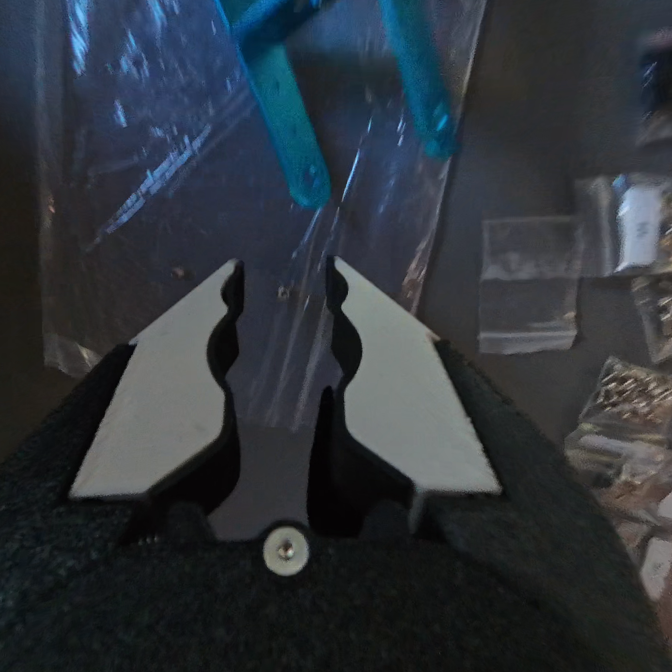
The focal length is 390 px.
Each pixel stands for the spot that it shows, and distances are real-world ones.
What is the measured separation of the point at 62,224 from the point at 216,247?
7.2cm

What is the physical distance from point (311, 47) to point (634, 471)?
23.9cm

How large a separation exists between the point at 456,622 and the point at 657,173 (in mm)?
195

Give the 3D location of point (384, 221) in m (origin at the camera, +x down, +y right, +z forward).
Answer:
(-0.051, 0.019, 0.170)

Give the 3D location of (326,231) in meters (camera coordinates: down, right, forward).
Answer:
(-0.048, -0.006, 0.169)

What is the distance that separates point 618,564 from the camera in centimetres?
6.2

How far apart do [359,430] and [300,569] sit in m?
0.027

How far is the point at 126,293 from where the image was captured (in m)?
0.171

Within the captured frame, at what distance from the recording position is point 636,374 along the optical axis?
19.5cm

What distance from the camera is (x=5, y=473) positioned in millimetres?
61

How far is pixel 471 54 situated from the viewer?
15.2 centimetres

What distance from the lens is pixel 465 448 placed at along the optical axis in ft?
0.244

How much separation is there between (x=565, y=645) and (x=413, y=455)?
2.8 cm

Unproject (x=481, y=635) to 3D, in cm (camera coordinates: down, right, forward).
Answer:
(3.3, 1.5, 5.0)

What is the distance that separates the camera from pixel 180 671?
1.71 inches

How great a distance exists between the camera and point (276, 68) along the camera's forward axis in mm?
132

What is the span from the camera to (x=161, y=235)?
0.540 feet
